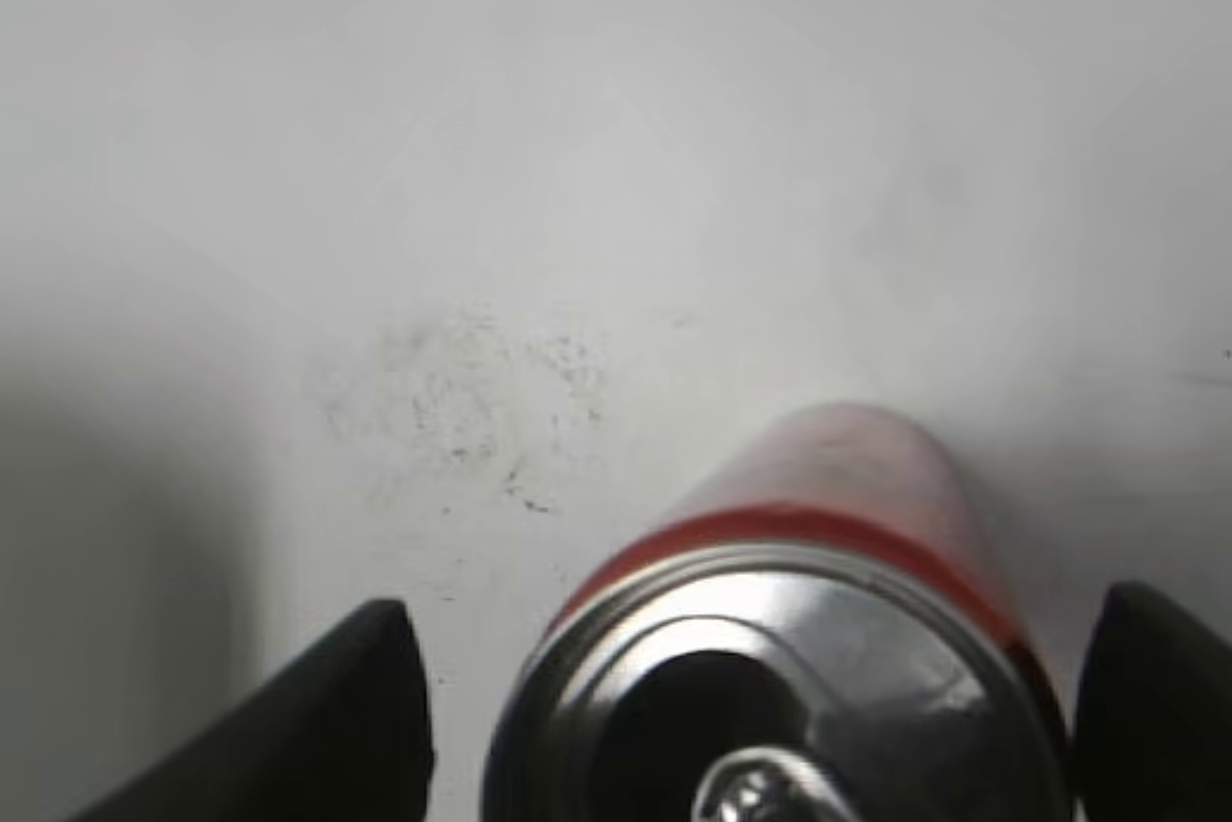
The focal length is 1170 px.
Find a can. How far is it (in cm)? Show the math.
Pixel: (780, 816)
Opposite edges: (496, 732), (1064, 732)
Apparent size = 1064 − 496 = 568 px
Actual size ≈ 5.5 cm
Depth = focal length × actual size ÷ apparent size = 1170 × 5.5 ÷ 568 = 11.3 cm
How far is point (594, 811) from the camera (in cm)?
11.5
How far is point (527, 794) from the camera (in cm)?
11.4
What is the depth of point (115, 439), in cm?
27.1
